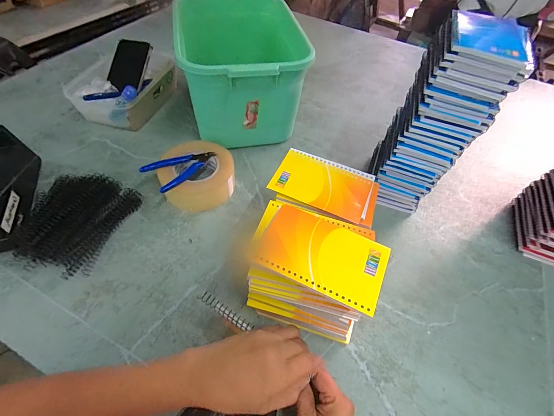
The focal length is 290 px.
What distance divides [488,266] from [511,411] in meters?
0.21

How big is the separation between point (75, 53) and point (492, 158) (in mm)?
1197

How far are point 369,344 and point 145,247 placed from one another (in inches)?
14.56

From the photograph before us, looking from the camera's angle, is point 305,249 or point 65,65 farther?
point 65,65

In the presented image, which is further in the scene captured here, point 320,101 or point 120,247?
point 320,101

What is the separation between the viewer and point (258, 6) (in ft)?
2.31

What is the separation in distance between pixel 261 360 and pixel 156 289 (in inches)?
9.31

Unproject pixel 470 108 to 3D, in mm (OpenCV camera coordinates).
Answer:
(256, -132, 378)

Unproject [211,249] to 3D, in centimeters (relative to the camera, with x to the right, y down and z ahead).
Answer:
(-10.9, 6.8, 47.2)

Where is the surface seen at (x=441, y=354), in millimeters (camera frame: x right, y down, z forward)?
(227, 202, 394)

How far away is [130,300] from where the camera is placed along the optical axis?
0.42m

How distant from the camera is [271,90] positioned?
1.712 feet

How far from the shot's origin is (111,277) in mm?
435

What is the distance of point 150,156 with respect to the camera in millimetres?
608

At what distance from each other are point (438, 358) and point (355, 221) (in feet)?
0.74

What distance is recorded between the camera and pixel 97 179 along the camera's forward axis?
521 mm

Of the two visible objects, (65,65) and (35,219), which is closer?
(35,219)

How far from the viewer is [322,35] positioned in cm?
101.0

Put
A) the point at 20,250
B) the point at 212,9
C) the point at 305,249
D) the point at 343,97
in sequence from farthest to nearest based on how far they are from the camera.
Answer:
the point at 343,97, the point at 212,9, the point at 20,250, the point at 305,249

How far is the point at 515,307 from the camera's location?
17.38 inches

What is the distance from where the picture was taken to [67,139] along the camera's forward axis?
628 millimetres

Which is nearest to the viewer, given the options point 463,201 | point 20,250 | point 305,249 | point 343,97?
point 305,249

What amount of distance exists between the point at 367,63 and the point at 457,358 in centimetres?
84.3
